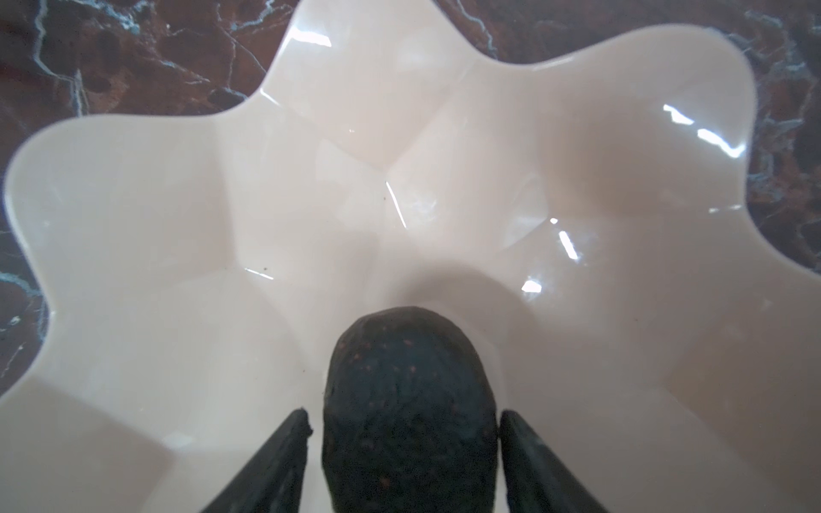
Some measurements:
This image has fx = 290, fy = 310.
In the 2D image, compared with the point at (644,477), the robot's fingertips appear higher.
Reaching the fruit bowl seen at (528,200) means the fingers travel 5.0 cm right, 5.7 cm up and 4.4 cm forward.
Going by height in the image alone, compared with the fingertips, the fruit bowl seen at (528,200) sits higher.
